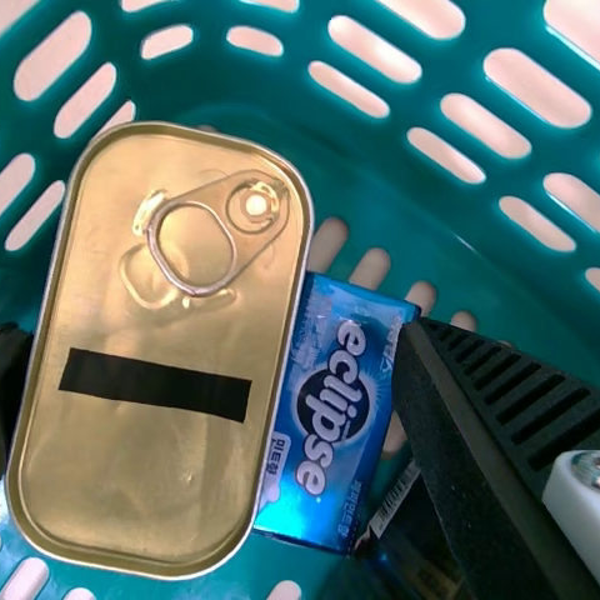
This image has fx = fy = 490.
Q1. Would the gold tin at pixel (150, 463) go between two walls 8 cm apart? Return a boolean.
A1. true

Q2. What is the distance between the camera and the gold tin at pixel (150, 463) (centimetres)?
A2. approx. 11.1 cm

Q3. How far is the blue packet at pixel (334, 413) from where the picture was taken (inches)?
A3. approx. 5.5 in

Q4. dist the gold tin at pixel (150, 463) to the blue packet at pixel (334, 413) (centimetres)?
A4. approx. 5.5 cm

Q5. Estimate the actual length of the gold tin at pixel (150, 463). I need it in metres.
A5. approx. 0.101 m

